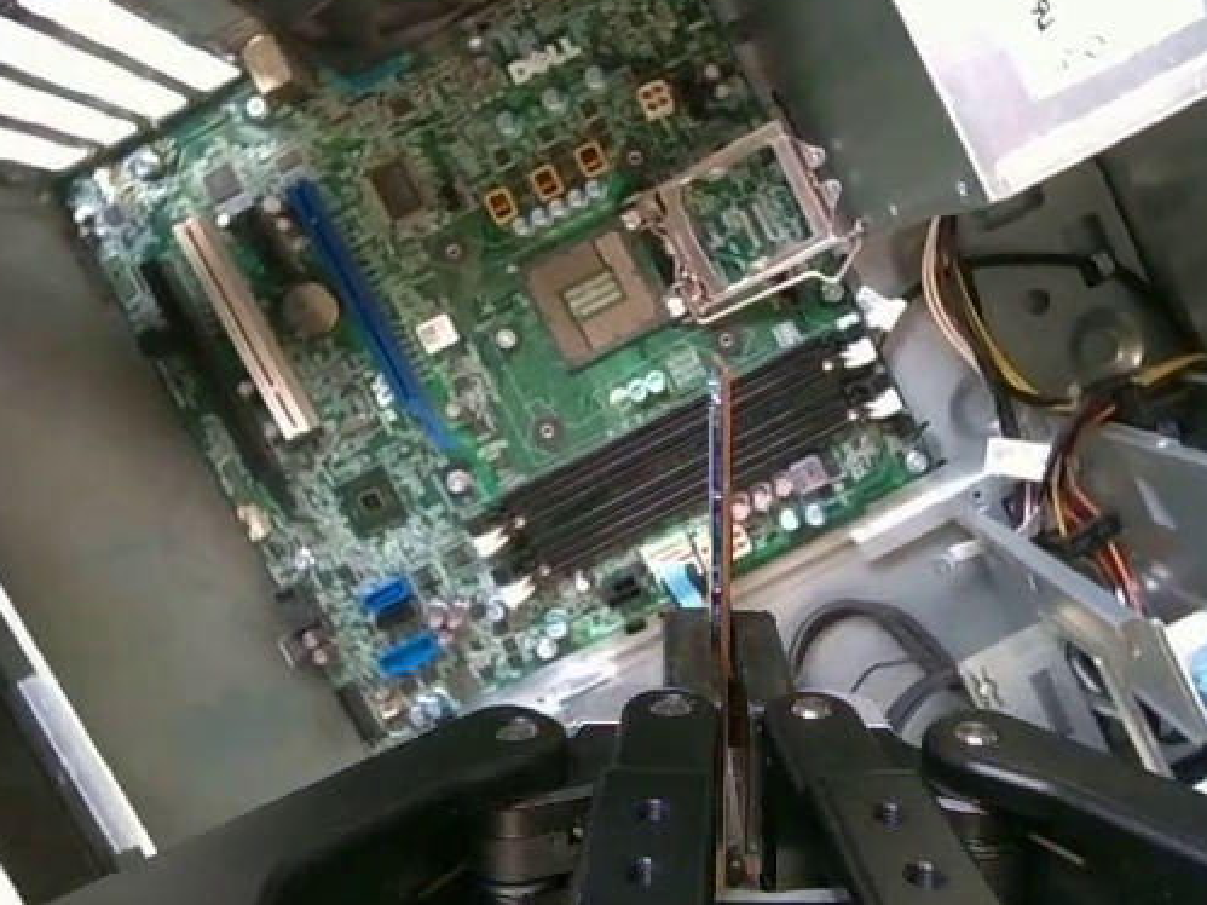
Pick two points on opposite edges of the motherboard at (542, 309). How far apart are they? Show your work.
Actual size ≈ 24.8 cm
Edges: (217, 469), (823, 172)
Size in pixels = √((823 - 217)² + (469 - 172)²) = 675 px
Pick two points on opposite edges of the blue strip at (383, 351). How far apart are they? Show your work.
Actual size ≈ 10.6 cm
Edges: (297, 185), (433, 445)
Size in pixels = √((433 - 297)² + (445 - 185)²) = 293 px
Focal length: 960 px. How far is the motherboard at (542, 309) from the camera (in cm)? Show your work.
Distance from the camera = focal length × actual size / size in pixels = 960 × 24.8 / 675 = 35.3 cm
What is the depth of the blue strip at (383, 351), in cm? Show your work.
Distance from the camera = focal length × actual size / size in pixels = 960 × 10.6 / 293 = 34.7 cm
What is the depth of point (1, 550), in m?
0.25
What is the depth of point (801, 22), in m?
0.28
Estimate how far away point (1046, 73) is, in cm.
21.0
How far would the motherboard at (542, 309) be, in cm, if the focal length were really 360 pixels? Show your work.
Distance from the camera = focal length × actual size / size in pixels = 360 × 24.8 / 675 = 13.2 cm
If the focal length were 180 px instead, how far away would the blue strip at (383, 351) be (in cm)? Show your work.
Distance from the camera = focal length × actual size / size in pixels = 180 × 10.6 / 293 = 6.5 cm
